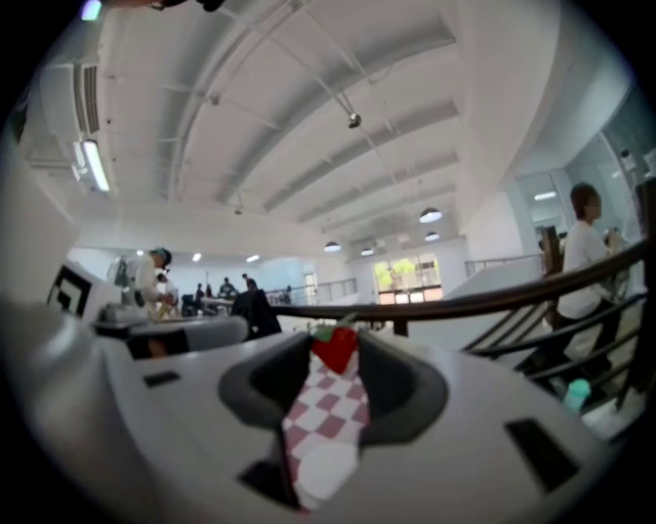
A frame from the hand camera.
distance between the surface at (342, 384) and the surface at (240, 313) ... 0.73 metres
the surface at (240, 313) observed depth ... 0.86 metres
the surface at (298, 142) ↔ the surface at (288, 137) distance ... 0.50 metres
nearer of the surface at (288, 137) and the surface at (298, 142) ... the surface at (288, 137)
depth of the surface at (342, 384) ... 0.50 metres
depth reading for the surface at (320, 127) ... 2.22 metres
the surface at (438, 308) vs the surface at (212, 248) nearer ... the surface at (438, 308)
